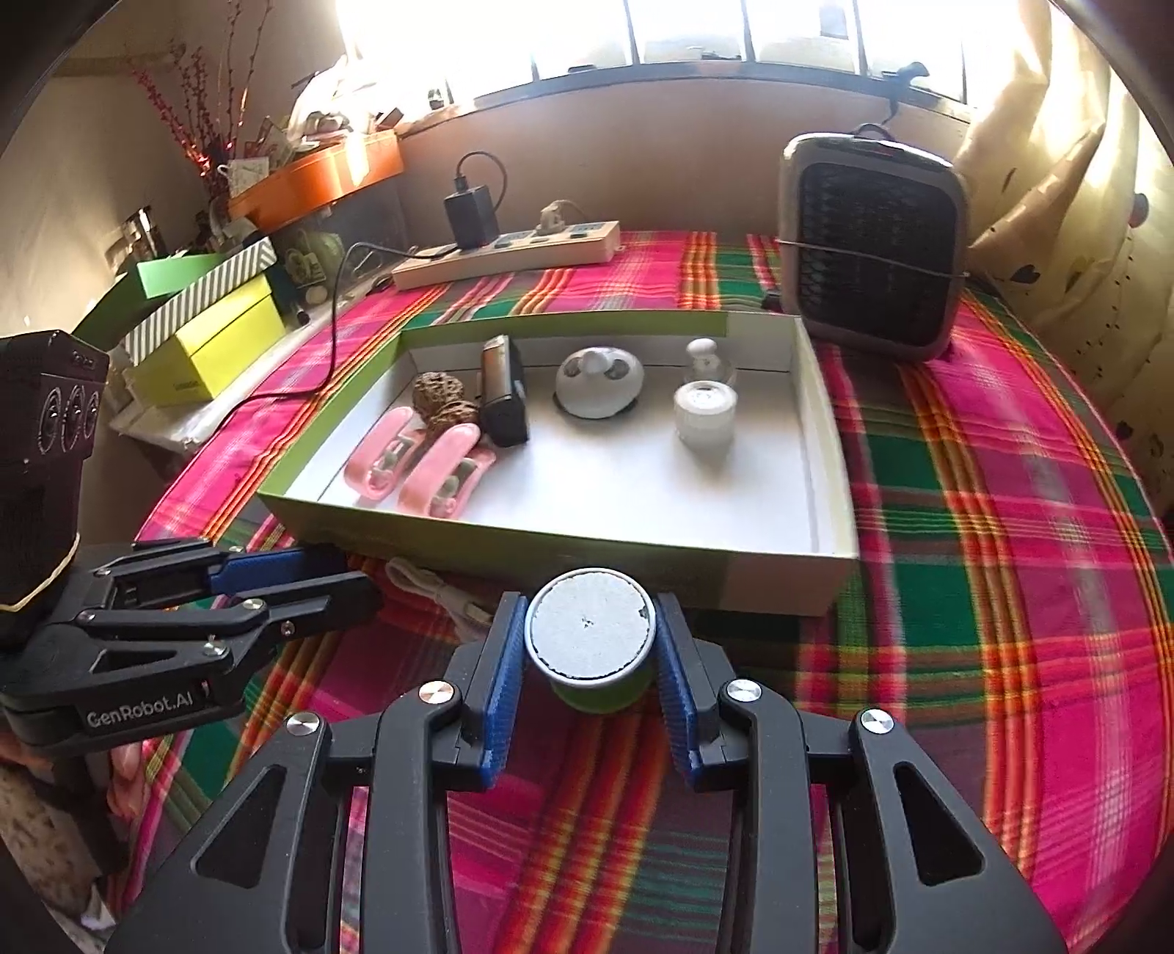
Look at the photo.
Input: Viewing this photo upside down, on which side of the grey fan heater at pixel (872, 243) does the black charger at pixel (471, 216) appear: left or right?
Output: right
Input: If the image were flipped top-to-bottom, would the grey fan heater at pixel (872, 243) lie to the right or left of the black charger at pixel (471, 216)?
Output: right
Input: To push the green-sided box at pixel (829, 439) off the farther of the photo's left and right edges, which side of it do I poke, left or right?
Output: right
